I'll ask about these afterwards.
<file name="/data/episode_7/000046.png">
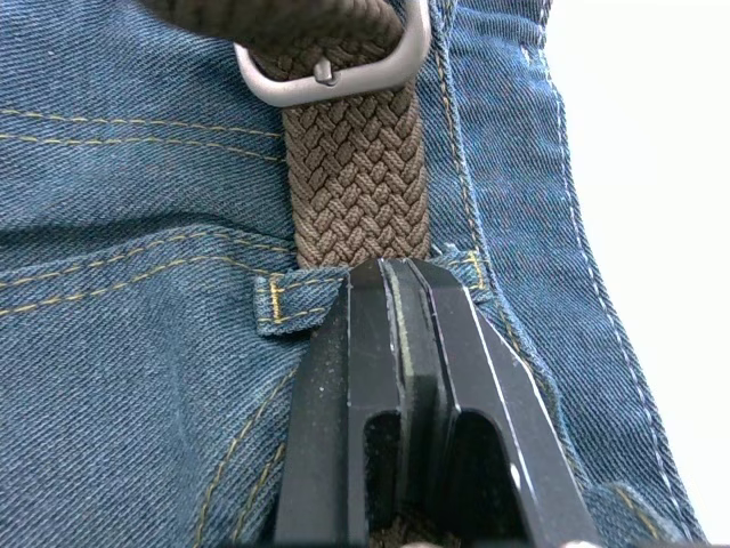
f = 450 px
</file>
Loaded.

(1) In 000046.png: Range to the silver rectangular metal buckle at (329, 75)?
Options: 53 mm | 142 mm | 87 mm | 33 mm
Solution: 87 mm
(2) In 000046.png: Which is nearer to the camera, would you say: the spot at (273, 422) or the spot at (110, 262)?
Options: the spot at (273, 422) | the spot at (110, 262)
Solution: the spot at (273, 422)
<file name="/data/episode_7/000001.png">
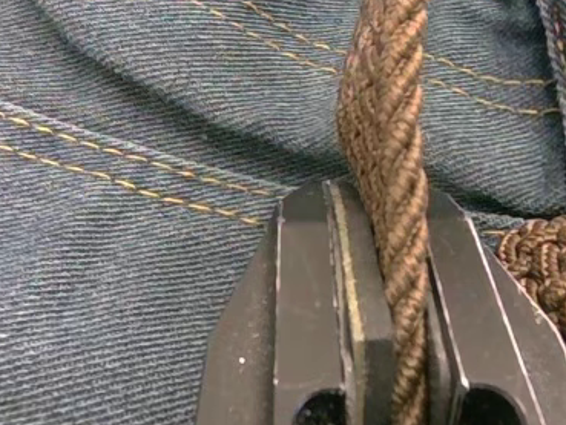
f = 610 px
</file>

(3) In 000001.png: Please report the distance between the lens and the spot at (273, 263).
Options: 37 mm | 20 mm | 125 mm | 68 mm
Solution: 68 mm
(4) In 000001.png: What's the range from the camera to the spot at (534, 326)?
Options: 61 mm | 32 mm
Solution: 61 mm
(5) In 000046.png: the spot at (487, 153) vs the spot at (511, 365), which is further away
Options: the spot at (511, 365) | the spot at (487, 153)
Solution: the spot at (487, 153)
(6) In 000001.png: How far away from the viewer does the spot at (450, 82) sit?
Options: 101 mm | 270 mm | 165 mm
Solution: 101 mm
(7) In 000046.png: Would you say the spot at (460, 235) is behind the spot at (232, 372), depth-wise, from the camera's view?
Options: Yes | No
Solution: Yes
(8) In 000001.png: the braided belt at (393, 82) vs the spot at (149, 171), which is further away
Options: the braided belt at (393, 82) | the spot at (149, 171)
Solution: the spot at (149, 171)
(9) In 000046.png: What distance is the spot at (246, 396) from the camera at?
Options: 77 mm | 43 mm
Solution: 77 mm
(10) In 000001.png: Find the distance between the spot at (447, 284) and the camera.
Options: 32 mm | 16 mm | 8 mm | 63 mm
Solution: 63 mm
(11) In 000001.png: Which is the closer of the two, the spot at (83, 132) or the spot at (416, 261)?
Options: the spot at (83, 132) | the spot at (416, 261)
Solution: the spot at (416, 261)
